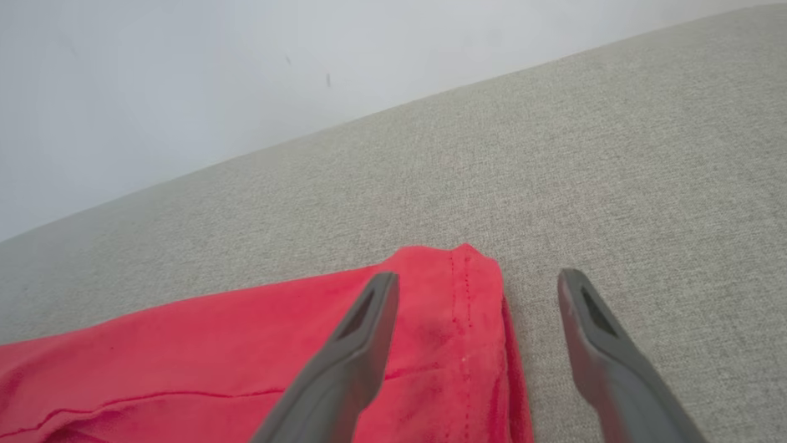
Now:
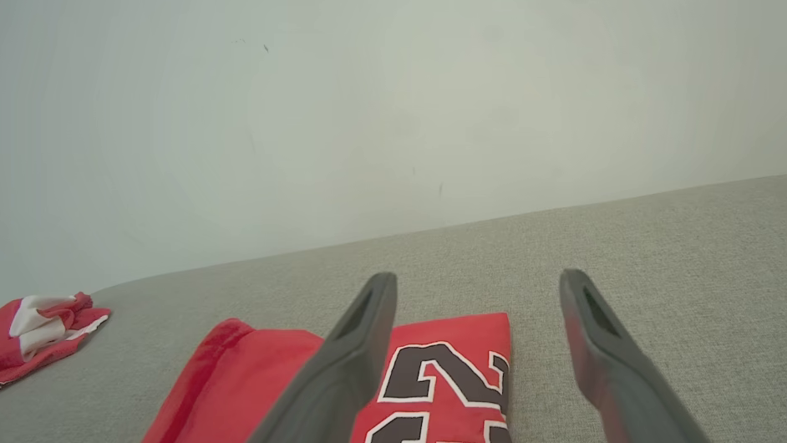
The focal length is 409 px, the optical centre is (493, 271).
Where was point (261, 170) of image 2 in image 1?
[94, 86]
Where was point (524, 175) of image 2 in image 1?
[425, 47]
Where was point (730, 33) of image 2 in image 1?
out of view
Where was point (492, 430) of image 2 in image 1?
out of view
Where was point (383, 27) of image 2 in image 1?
out of view
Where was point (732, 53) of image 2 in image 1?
out of view
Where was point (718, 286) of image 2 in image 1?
[644, 169]
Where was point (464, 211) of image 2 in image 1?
[360, 107]
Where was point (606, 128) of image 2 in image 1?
out of view
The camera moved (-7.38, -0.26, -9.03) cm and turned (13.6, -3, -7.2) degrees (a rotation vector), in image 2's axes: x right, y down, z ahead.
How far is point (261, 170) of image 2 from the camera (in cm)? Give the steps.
Same point in image 1: (94, 86)
Lens distortion: too large to triangulate
Depth ≈ 64.1 cm
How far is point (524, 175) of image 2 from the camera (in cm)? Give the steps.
Same point in image 1: (425, 47)
Lens distortion: small
With the camera's turn undone = (425, 47) rotated by (-13.6, 3, 7.2) degrees = (472, 157)
Shift in x = 472 − 524 = -52 px
Pixels from centre = 472 − 493 = -21 px
Depth = (focal length × move right − pixels from centre × move ahead) ÷ shift = (409 × (-7.38) − (-21) × (-9.03)) ÷ (-52) = (-3018.42 − 189.63) ÷ (-52) = -3208.05 ÷ (-52) = 61.7 cm
